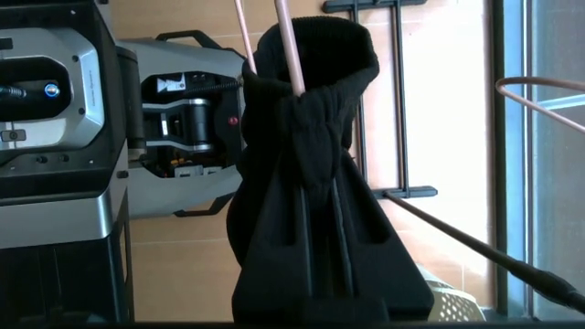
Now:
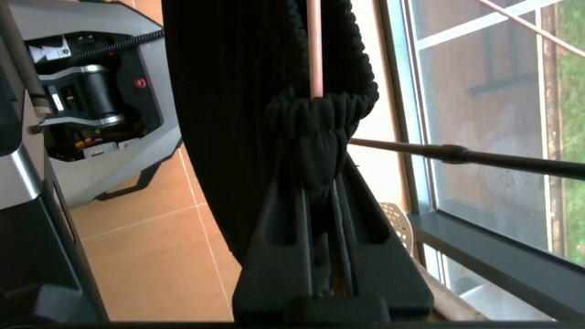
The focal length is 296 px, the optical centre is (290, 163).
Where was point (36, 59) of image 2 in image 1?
[158, 91]
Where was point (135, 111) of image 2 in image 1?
[223, 143]
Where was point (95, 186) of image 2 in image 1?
[176, 203]
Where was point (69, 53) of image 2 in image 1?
[184, 87]
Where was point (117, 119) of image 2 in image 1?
[207, 147]
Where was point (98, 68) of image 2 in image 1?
[203, 101]
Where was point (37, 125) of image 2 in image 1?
[125, 170]
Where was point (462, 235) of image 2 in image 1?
out of view
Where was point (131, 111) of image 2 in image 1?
[219, 143]
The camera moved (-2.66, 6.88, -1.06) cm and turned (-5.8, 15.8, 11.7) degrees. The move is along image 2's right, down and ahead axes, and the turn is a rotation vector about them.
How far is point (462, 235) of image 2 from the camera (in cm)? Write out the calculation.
In image 1: out of view, so can't triangulate
Estimated depth ≈ 118.2 cm
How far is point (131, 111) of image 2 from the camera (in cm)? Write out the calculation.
In image 1: (219, 143)
Lens distortion: small
With the camera's turn undone = (219, 143) rotated by (5.8, -15.8, -11.7) degrees = (117, 134)
Parallax in y = 134 − 111 = 23 px
Pixels from centre = 134 − 163 = -29 px
Depth = (focal length × move down − pixels from centre × move ahead) ÷ parallax = (296 × 6.88 − (-29) × (-1.06)) ÷ 23 = (2036.48 − 30.74) ÷ 23 = 2005.74 ÷ 23 = 87.2 cm
